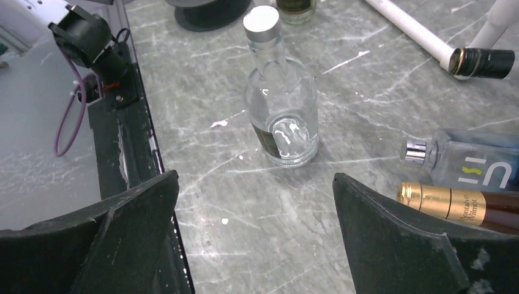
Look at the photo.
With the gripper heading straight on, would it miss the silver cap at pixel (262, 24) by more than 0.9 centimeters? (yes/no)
Yes
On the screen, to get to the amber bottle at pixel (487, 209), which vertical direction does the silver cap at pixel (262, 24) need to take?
Down
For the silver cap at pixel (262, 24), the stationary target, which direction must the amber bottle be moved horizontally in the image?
Left
